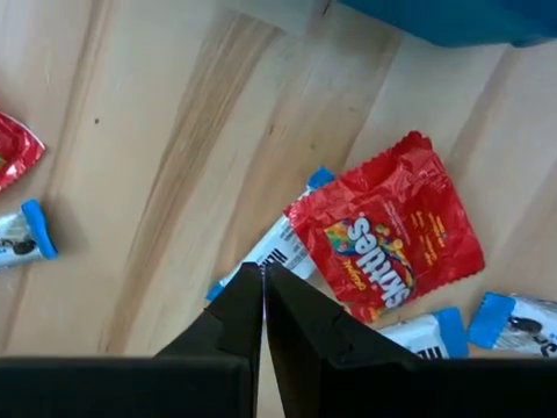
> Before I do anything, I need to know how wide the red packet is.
Just about 0.073 meters.
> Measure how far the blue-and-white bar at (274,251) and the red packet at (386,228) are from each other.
About 0.054 meters.
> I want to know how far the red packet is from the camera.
The depth is 0.175 meters.
